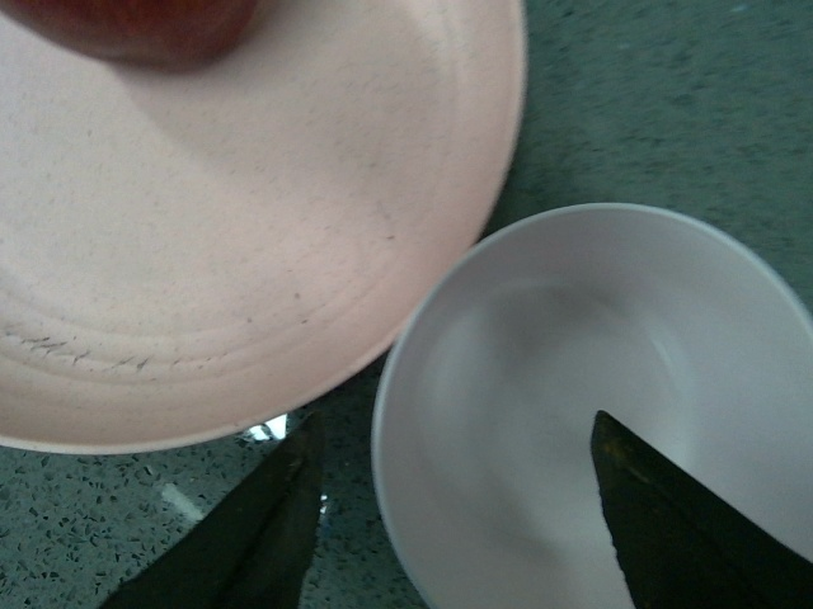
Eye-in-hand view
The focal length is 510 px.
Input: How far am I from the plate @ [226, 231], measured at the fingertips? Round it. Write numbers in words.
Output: Four inches.
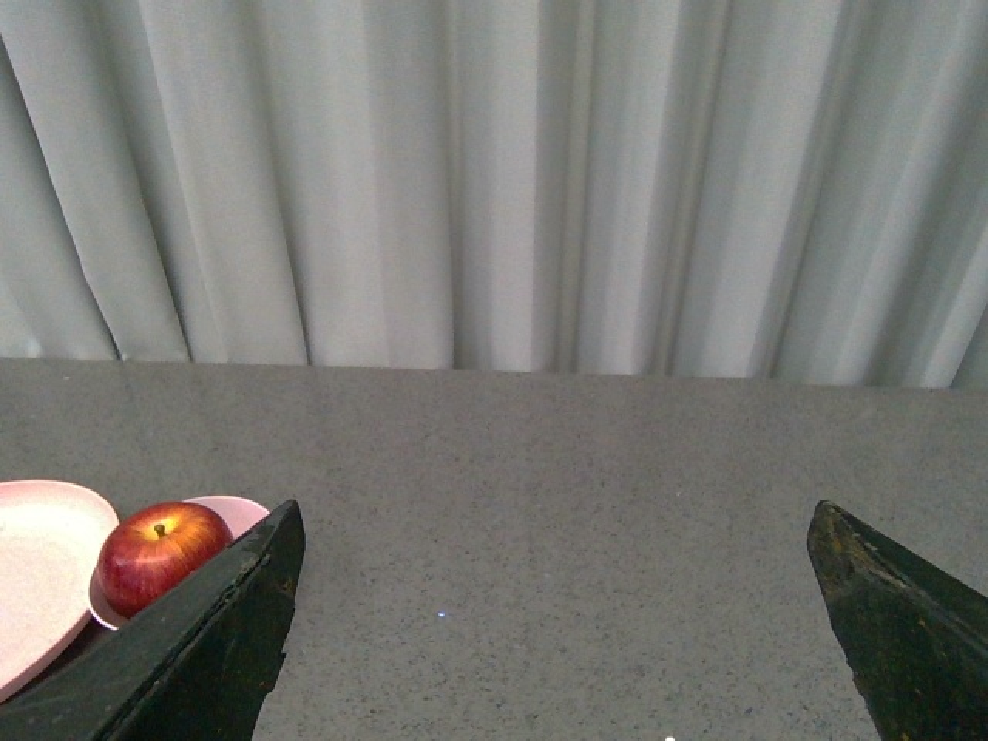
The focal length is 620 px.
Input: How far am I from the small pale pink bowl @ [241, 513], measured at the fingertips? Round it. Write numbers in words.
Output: Sixteen inches.
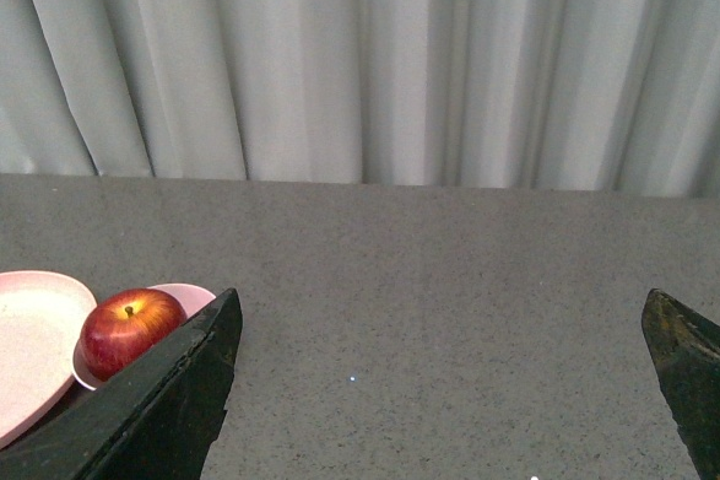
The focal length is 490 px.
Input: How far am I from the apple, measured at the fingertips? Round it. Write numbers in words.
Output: Fourteen inches.
